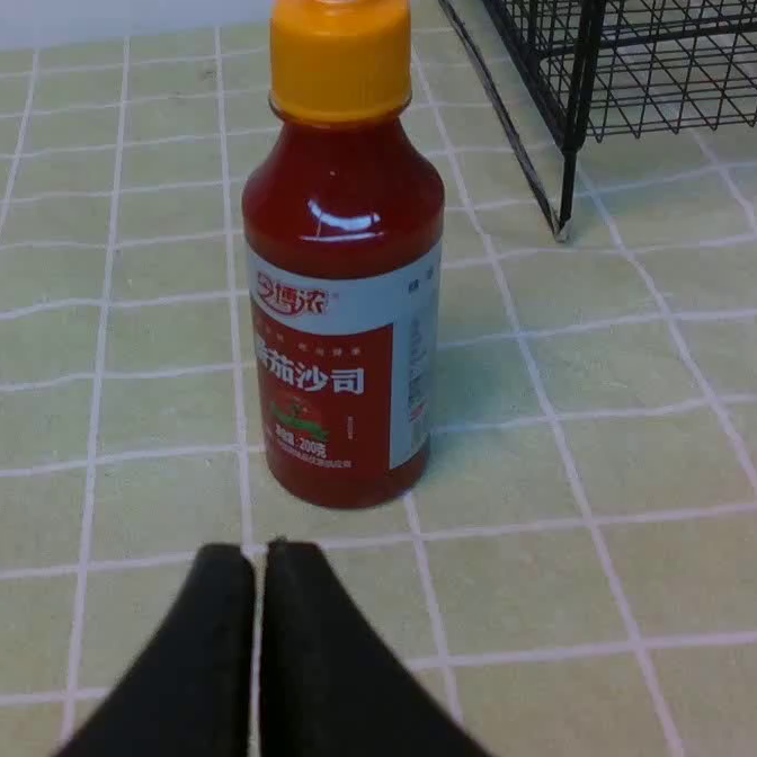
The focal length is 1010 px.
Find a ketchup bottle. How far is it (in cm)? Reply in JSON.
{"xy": [344, 201], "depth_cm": 23.3}
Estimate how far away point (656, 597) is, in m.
0.264
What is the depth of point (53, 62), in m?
0.536
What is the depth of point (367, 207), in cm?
23.3
